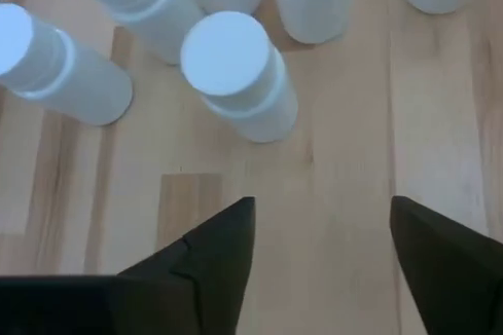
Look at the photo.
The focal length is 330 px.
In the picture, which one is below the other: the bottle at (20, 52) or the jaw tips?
the jaw tips
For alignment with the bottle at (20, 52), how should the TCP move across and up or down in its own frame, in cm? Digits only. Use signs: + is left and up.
[12.9, 4.6]
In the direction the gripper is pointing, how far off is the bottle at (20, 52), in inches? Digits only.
2.1
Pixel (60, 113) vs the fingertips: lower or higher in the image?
higher
